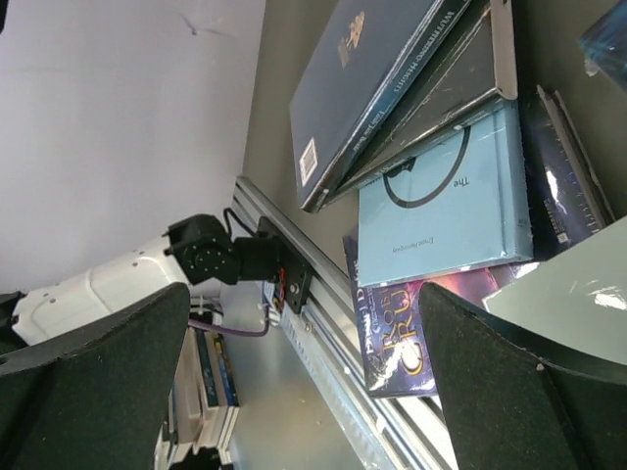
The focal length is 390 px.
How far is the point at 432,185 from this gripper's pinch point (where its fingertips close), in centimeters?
14.0

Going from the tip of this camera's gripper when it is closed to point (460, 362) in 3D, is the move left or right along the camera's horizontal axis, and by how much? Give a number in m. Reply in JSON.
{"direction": "right", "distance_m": 0.046}

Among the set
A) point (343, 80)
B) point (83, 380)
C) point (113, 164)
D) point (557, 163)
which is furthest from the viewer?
point (113, 164)

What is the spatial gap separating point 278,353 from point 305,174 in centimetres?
31.2

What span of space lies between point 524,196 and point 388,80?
116 millimetres

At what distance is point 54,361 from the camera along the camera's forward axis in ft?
0.242

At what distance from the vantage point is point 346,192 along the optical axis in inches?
13.23

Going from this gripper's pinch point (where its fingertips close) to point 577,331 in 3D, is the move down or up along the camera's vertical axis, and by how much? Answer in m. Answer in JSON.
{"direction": "down", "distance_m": 0.021}

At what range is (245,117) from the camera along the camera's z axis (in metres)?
0.757

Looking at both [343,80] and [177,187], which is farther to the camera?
[177,187]

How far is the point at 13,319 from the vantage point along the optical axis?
43.1 cm

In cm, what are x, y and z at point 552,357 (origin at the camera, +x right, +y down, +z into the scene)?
(4.9, 2.5, 7.8)

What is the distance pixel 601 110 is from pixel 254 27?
65.2cm

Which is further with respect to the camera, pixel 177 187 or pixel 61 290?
pixel 177 187

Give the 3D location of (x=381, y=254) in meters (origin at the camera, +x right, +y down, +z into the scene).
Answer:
(0.051, 0.012, 0.290)

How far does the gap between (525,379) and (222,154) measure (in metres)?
0.757

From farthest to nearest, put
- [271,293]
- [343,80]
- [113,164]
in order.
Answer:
[113,164] > [271,293] > [343,80]

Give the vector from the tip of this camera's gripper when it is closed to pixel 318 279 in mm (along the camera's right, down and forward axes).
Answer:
(10, 30, 315)

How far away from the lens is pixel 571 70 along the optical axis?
0.202 meters

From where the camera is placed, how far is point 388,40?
25.3 cm

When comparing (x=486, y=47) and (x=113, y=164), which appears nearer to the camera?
(x=486, y=47)

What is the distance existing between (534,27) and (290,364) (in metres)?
0.450

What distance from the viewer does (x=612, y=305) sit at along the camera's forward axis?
0.157 meters

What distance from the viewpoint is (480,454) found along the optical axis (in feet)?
0.318

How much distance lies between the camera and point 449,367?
0.118 m

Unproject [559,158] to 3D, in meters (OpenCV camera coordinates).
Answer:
(0.125, -0.041, 0.192)

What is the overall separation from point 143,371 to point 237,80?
711 millimetres
